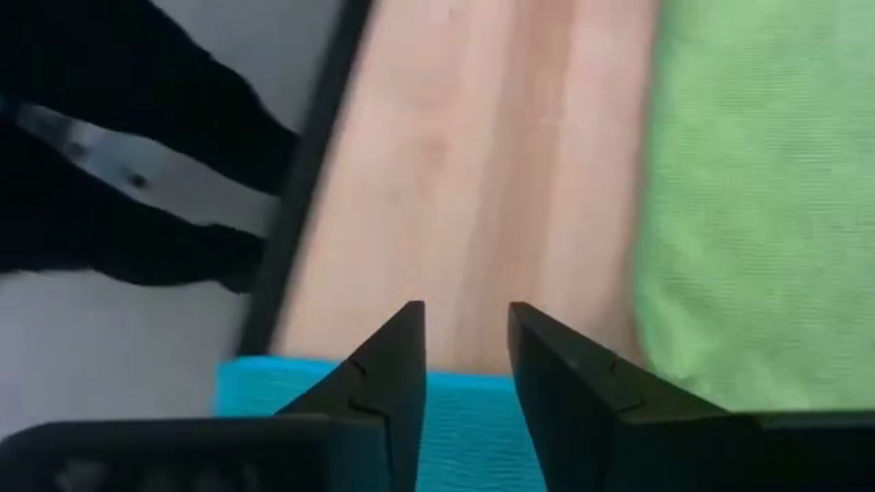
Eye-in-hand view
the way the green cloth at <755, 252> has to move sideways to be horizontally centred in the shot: left.
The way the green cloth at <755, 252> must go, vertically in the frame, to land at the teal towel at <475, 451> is down.
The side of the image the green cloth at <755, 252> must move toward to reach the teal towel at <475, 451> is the left.
